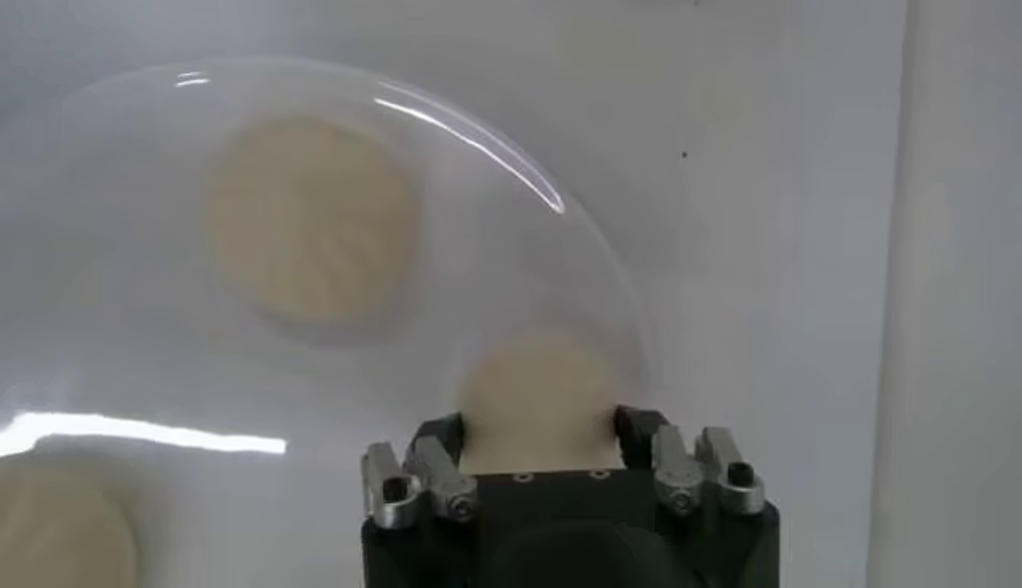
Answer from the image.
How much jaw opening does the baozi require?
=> Approx. 9.8cm
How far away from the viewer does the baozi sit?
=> Approx. 24.4cm
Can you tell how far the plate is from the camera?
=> Approx. 24.5cm
